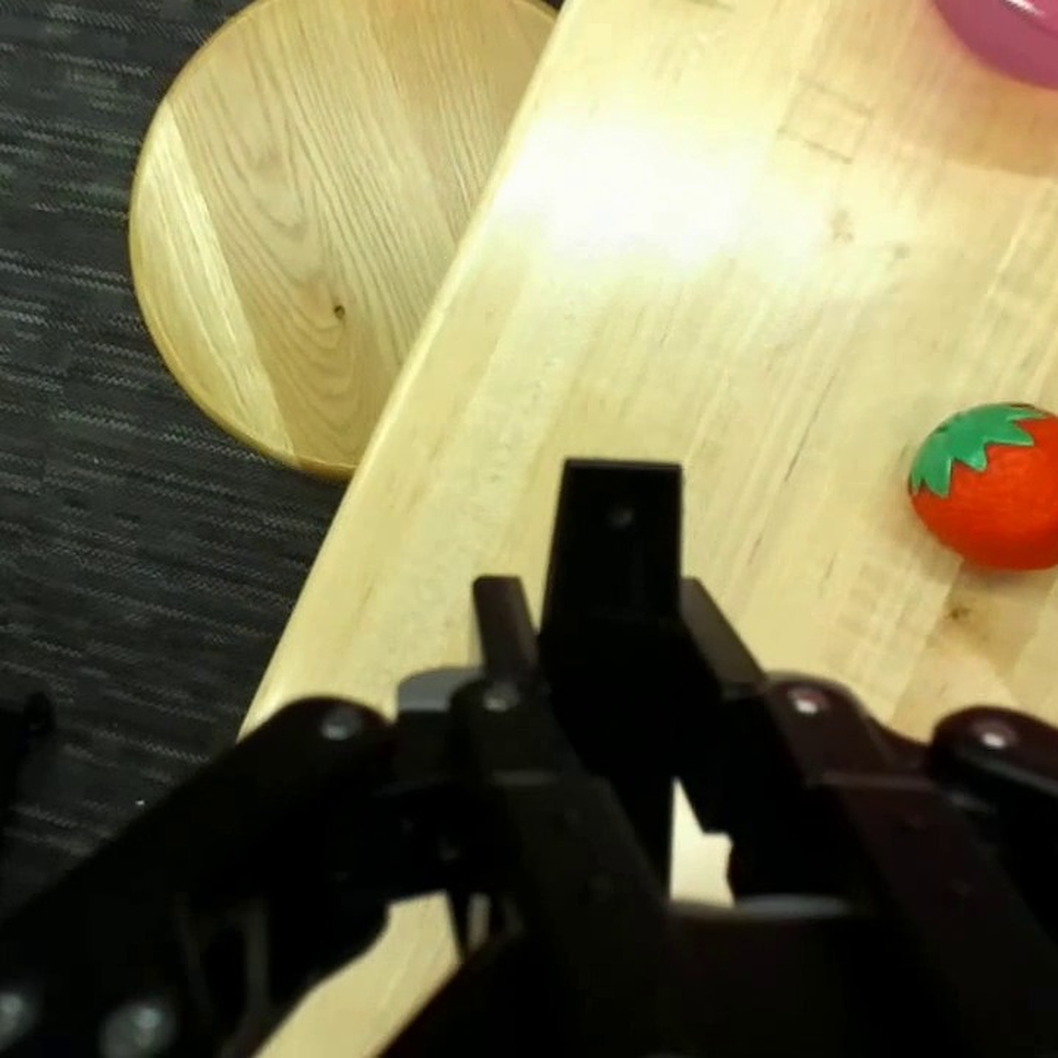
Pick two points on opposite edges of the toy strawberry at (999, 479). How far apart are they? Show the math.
Physical size: about 4.8 cm
Endpoints: (999, 403), (999, 570)
Size in the image = 570 - 403 = 167 px
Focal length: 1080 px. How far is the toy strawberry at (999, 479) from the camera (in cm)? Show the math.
Depth = focal length * physical size / size in the image = 1080 * 4.8 / 167 = 31.0 cm
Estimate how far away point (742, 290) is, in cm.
34.4
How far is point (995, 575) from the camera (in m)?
0.333
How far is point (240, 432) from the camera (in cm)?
69.5
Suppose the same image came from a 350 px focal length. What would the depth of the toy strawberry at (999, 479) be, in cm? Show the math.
Depth = focal length * physical size / size in the image = 350 * 4.8 / 167 = 10.1 cm
